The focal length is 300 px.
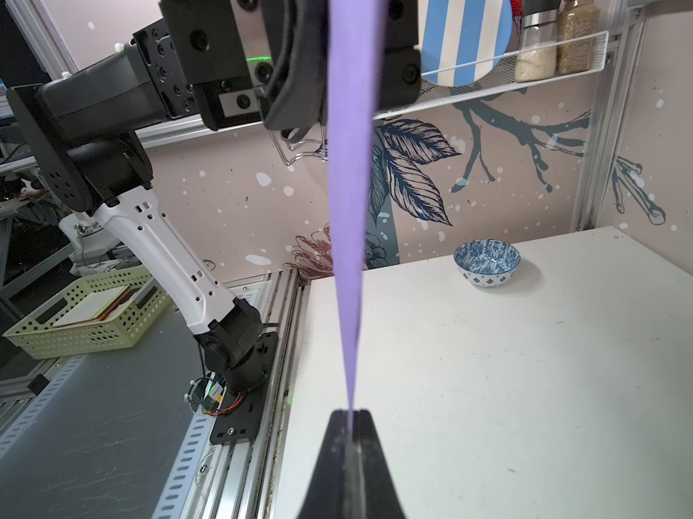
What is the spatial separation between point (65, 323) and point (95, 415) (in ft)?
1.09

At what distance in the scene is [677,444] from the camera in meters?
0.34

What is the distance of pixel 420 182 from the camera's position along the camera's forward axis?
702 millimetres

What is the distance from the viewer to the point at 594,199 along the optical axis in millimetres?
697

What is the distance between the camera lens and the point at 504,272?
0.55 m

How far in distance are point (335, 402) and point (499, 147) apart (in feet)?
1.96

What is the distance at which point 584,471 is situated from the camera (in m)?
0.34

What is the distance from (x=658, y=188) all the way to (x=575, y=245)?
0.532ft

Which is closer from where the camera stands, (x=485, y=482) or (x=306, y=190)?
(x=485, y=482)

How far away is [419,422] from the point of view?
1.364 feet

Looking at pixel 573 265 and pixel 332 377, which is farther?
pixel 573 265

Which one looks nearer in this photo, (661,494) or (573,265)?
(661,494)

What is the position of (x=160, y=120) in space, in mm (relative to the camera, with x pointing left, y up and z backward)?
(157, 109, -252)

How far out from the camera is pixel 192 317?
418mm

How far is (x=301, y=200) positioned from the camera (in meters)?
0.72

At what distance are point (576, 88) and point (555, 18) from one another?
0.19 m

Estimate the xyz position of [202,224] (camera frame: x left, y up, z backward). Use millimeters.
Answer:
(355, 80, -746)
